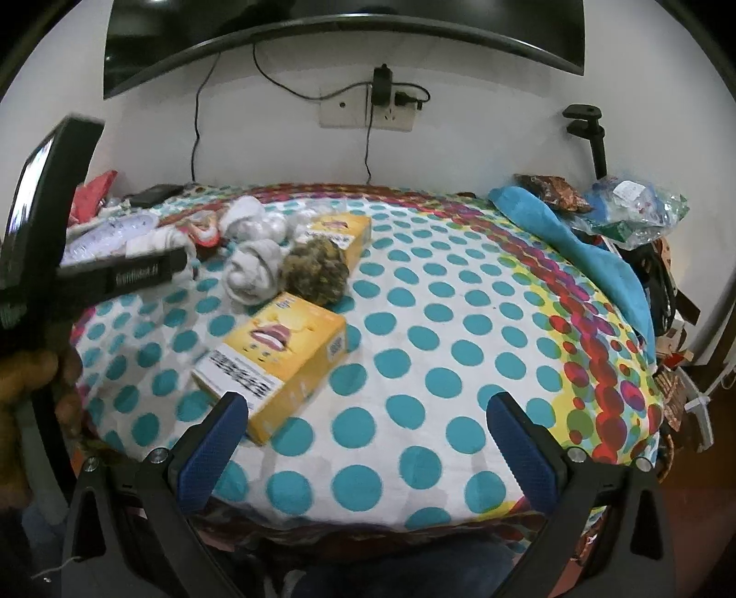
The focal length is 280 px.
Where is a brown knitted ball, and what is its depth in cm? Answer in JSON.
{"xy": [315, 273], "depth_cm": 19.8}
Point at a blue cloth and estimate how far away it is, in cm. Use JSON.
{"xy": [525, 210], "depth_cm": 37.6}
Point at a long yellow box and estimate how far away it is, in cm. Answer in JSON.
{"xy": [277, 358], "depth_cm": 14.5}
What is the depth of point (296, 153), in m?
0.480
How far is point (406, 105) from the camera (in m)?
0.401
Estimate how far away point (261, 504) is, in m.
0.110
